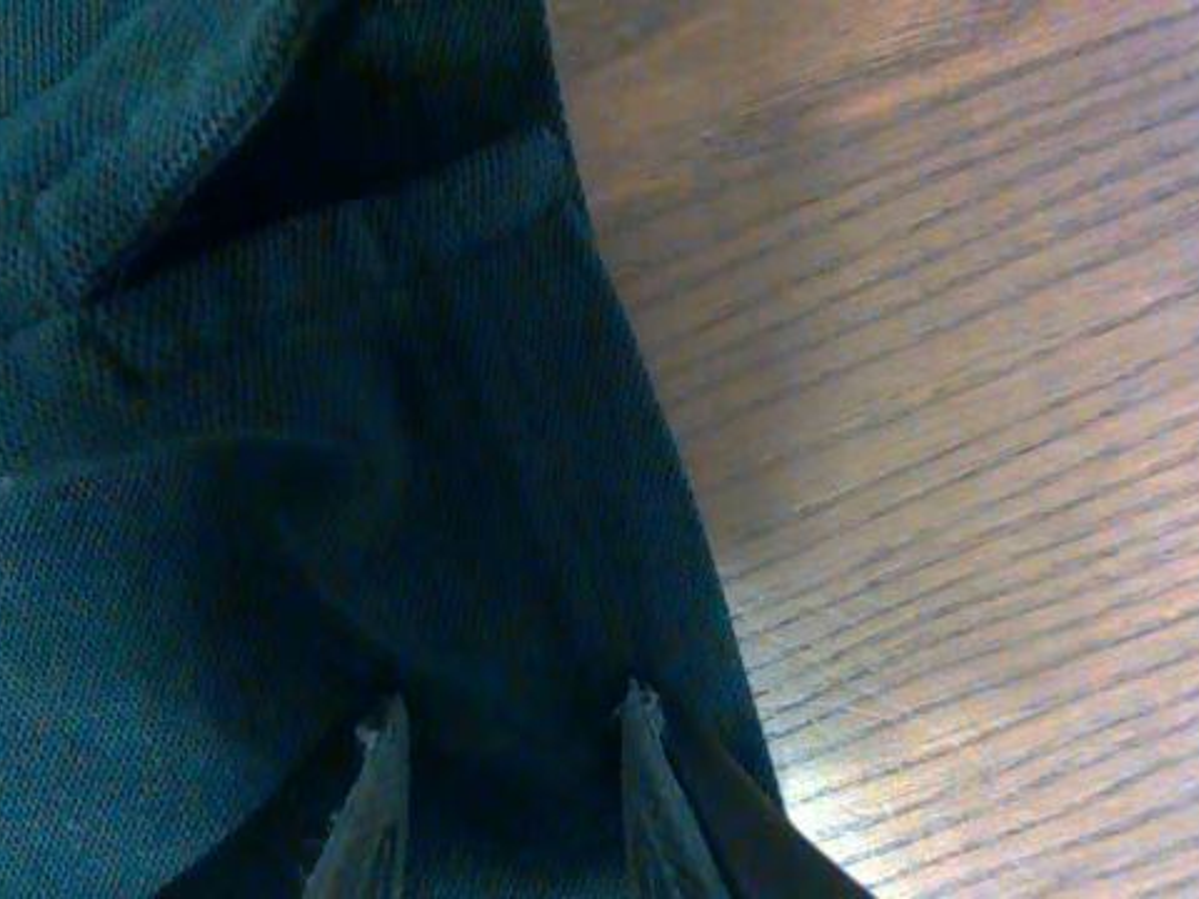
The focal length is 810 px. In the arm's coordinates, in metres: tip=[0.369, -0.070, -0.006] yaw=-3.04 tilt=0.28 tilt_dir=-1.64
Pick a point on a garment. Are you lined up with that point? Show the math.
Garment: at (201, 465)
Going straight down, the gripper lands at: (509, 732)
Offset right in the picture ~ -0.035 m
Offset up in the picture ~ 0.034 m
Picture right, in the arm's axes = (cos(yaw), sin(yaw)) = (cos(-3.04), sin(-3.04)) = (-0.995, -0.101)
Picture up, in the arm's axes = (-sin(yaw), cos(yaw)) = (0.101, -0.995)
Move = offset right * picture right + offset up * picture up = -0.035 * (-0.995, -0.101) + 0.034 * (0.101, -0.995) = (0.038, -0.030) m
Goal = tip + move = (0.369, -0.070) + (0.038, -0.030) = (0.407, -0.100) m
Distance to move = sqrt(0.038**2 + (-0.030)**2) = 0.048 m
Lined up (within 0.02 m)? 0.048 >= 0.02, so no
